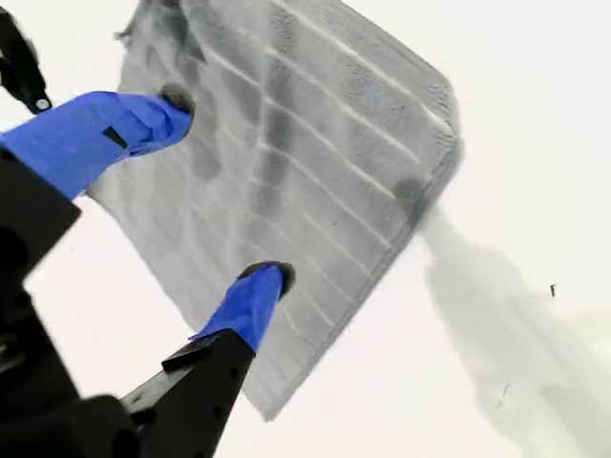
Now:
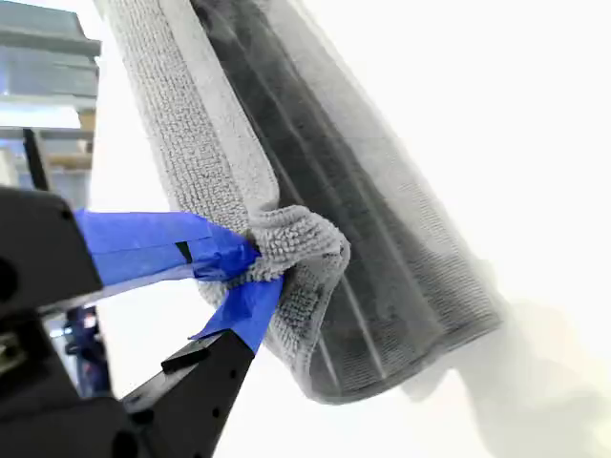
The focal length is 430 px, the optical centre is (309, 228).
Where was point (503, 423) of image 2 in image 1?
[468, 281]
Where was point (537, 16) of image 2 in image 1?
out of view
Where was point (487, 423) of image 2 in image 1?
[457, 285]
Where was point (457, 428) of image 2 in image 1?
[435, 298]
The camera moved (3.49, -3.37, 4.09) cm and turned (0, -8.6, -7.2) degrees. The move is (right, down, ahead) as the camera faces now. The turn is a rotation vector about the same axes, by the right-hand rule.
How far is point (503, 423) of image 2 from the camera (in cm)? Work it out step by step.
Same point in image 1: (468, 281)
Lens distortion: small
With the camera's turn undone = (468, 281) rotated by (0, 8.6, 7.2) degrees = (537, 310)
Shift in y = 310 - 423 = -113 px
Pixels from centre = 310 - 228 = 82 px
Depth = (focal length * move down - pixels from centre * move ahead) / shift = (430 * (-3.37) - 82 * 4.09) / (-113) = (-1449.1 - 335.38) / (-113) = -1784.48 / (-113) = 15.8 cm
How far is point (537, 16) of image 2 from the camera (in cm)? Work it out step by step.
Same point in image 1: out of view, so can't triangulate
Depth by eye ≈ 14.5 cm
